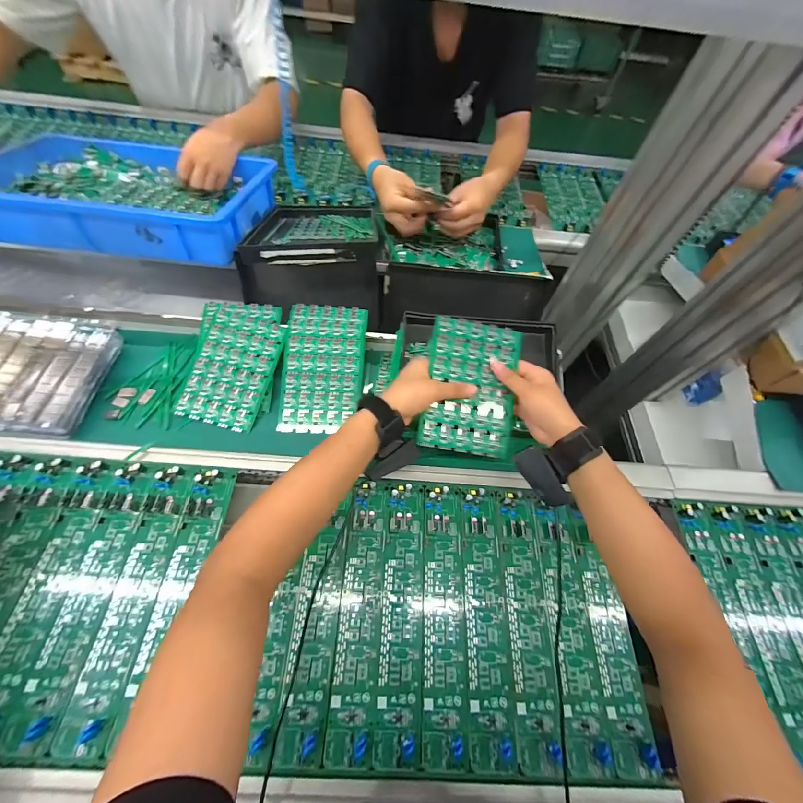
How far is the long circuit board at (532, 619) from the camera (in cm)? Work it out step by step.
Edges: (523, 495), (544, 779)
Real span: about 33.1 cm
Span in the image = sqrt((544 - 523)^2 + (779 - 495)^2) = 285 px
Focal length: about 350 px
Depth = focal length * real span / span in the image = 350 * 33.1 / 285 = 40.6 cm
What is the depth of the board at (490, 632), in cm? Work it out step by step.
Edges: (477, 489), (494, 776)
Real span: about 33.3 cm
Span in the image = sqrt((494 - 477)^2 + (776 - 489)^2) = 288 px
Depth = focal length * real span / span in the image = 350 * 33.3 / 288 = 40.5 cm
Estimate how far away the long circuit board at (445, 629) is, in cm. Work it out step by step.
Edges: (445, 487), (445, 772)
Real span: about 32.8 cm
Span in the image = 772 - 487 = 285 px
Depth = focal length * real span / span in the image = 350 * 32.8 / 285 = 40.3 cm
